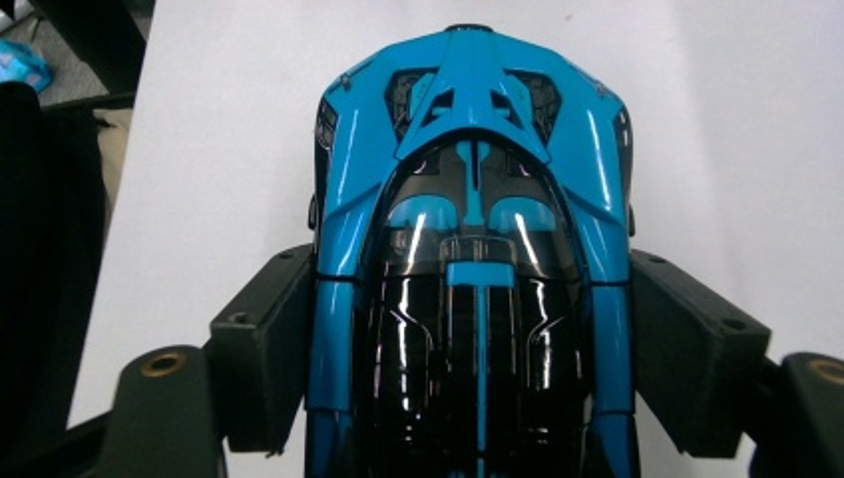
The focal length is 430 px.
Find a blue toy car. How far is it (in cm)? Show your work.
Pixel: (470, 206)
Edges: (315, 250), (628, 250)
Apparent size = 628 - 315 = 313 px
True size ~ 5.8 cm
Depth = focal length * true size / apparent size = 430 * 5.8 / 313 = 8.0 cm
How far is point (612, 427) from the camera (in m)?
0.075
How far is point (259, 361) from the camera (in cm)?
6.3
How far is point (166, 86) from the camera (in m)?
0.160
